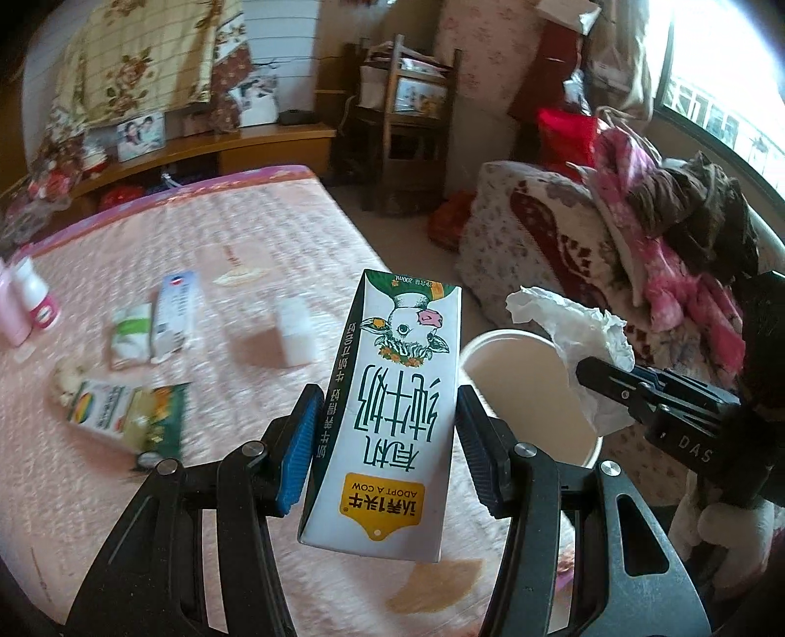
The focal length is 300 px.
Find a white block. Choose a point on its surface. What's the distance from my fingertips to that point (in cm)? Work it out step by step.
Where the fingertips would meet: pixel (387, 398), depth ≈ 13.1 cm
White block: pixel (297, 333), depth ≈ 24.0 cm
Ahead = object depth - fingertip depth = 24.0 - 13.1 = 10.9 cm
Right of the fingertips ≈ -7.4 cm
Down from the fingertips ≈ -2.4 cm
Total distance = sqrt(ahead^2 + right^2 + down^2) = sqrt(10.9^2 + (-7.4)^2 + (-2.4)^2) = 13.4 cm
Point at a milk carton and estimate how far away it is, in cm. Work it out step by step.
Location: (393, 407)
Opposite edges: (325, 405), (454, 429)
Apparent span = sqrt((454 - 325)^2 + (429 - 405)^2) = 131 px
Physical span ≈ 4.5 cm
Depth = focal length * physical span / apparent span = 300 * 4.5 / 131 = 10.3 cm
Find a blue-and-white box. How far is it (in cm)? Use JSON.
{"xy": [174, 314], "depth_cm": 25.7}
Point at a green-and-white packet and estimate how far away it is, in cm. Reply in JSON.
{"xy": [130, 333], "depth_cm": 22.6}
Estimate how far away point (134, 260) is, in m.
0.334
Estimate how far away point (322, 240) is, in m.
0.415
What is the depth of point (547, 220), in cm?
64.1
